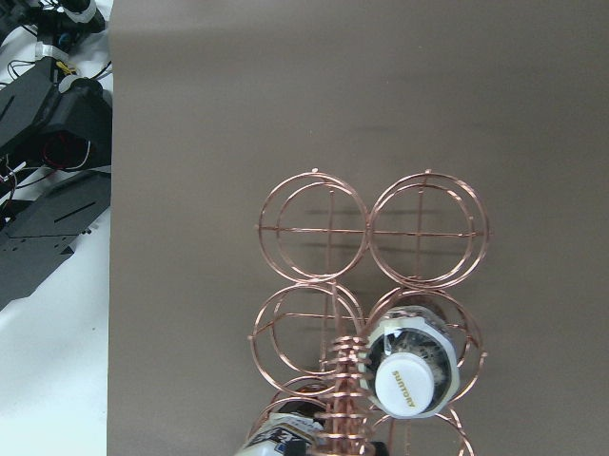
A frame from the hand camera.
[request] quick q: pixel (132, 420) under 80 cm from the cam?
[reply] yes
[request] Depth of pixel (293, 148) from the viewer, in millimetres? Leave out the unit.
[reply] 482
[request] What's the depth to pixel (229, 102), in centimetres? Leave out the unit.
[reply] 49.2
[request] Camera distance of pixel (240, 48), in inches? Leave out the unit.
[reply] 19.3
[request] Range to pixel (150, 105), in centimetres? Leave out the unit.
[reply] 50.6
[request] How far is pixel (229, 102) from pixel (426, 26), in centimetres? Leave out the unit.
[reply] 22.4
